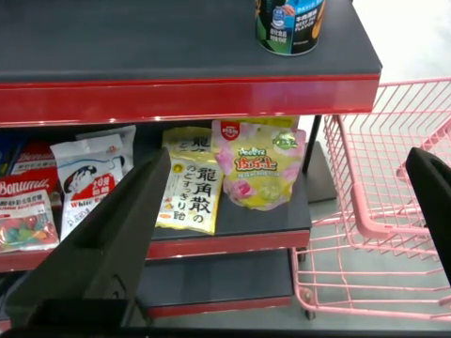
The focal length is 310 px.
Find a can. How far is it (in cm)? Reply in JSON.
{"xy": [287, 18], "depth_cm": 27.1}
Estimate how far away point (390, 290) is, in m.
1.05
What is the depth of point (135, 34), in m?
0.31
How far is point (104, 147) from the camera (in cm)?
68.7
